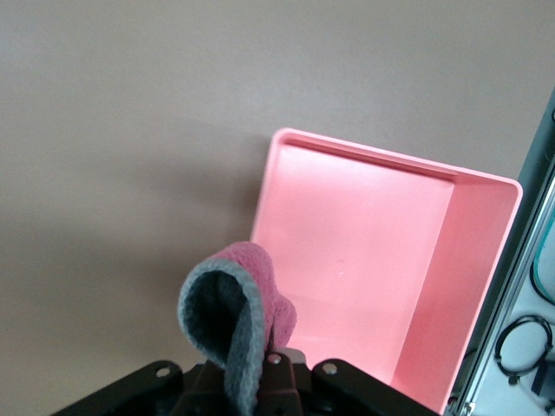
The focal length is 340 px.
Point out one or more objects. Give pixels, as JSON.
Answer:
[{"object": "cloth", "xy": [238, 316]}]

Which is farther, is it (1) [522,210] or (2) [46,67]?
(1) [522,210]

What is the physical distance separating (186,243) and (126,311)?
0.415 feet

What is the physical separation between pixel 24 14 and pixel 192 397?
1.513 feet

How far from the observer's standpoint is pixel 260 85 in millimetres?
387

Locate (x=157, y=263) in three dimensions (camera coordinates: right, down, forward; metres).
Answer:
(-0.156, 0.069, 0.427)

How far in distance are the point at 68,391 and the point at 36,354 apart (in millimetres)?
67

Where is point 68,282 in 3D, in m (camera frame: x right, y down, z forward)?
(-0.272, 0.094, 0.429)

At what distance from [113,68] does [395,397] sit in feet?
1.381

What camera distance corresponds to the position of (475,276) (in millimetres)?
353

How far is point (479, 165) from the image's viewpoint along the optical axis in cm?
41.1

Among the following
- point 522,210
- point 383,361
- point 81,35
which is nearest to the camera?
point 81,35

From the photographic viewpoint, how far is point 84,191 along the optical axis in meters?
0.407

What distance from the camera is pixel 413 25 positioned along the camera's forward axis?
378 millimetres

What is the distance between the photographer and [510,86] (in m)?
0.393

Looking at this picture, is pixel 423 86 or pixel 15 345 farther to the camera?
pixel 15 345

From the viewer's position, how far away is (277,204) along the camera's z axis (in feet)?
1.351

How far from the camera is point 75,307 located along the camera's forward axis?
0.437 metres
